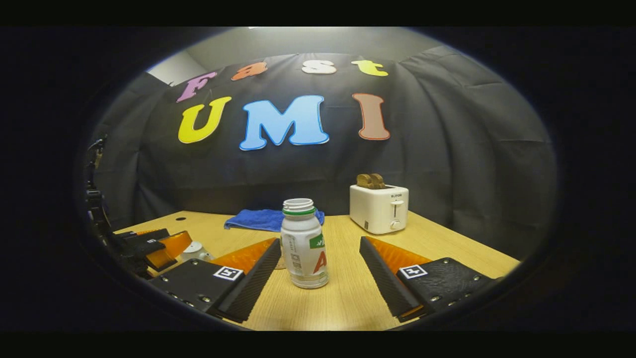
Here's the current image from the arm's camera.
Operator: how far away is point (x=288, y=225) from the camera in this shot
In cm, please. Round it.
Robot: Measured from the camera, point (x=288, y=225) is 19cm away.
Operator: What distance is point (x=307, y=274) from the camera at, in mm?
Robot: Point (x=307, y=274) is at a depth of 193mm.
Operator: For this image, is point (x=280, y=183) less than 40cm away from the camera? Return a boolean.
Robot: False
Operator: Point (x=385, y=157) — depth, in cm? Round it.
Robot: The range from the camera to point (x=385, y=157) is 58cm.
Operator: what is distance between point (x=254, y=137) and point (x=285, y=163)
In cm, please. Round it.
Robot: The straight-line distance between point (x=254, y=137) and point (x=285, y=163) is 18cm.
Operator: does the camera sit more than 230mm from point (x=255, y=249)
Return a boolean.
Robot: False
